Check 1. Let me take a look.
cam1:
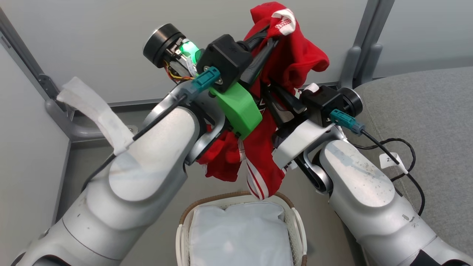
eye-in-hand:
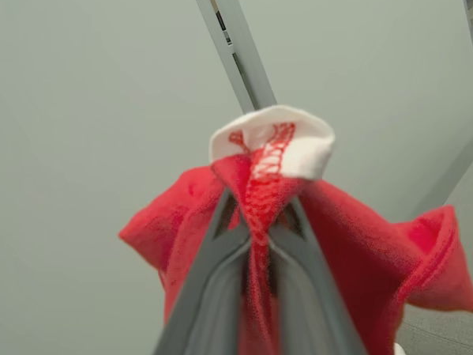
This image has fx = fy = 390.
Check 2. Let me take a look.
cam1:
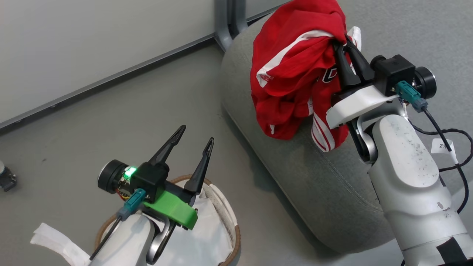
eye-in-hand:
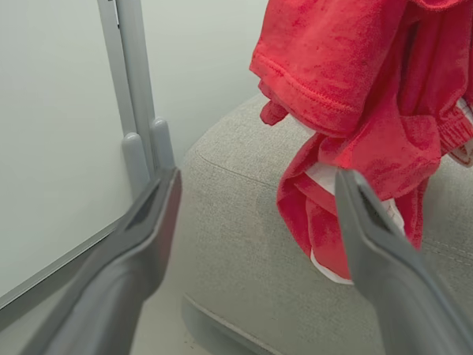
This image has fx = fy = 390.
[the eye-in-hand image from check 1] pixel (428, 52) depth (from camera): 1084 millimeters.
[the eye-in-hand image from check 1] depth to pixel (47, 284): 565 millimeters.
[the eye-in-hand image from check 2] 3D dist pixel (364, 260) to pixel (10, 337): 761 millimeters.
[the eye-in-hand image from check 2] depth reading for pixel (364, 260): 95 millimeters.
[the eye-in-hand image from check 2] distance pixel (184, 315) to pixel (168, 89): 464 millimeters.
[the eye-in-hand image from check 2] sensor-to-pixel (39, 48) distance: 589 millimeters.
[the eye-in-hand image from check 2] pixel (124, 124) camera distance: 769 millimeters.
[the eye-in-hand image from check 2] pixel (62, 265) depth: 757 millimeters.
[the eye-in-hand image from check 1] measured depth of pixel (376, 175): 997 millimeters.
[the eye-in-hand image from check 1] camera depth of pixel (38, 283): 557 millimeters.
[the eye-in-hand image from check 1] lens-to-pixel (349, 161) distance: 934 millimeters.
